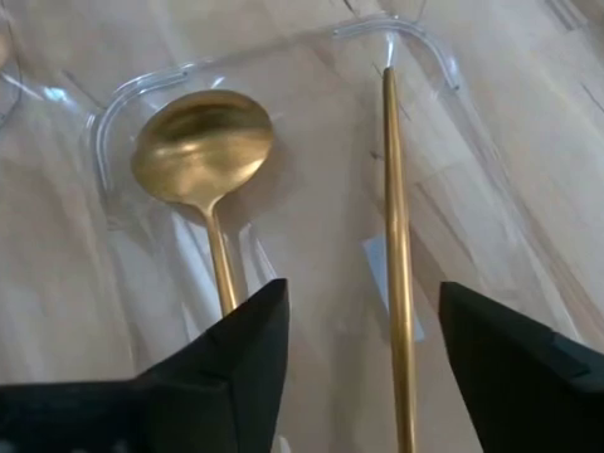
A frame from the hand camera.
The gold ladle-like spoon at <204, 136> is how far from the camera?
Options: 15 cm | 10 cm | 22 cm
15 cm
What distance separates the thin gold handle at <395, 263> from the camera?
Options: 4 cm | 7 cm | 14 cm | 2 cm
14 cm
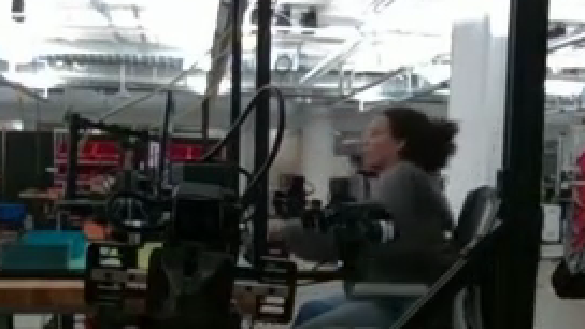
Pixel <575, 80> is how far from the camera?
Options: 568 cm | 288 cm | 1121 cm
568 cm
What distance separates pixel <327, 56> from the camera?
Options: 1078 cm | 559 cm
559 cm
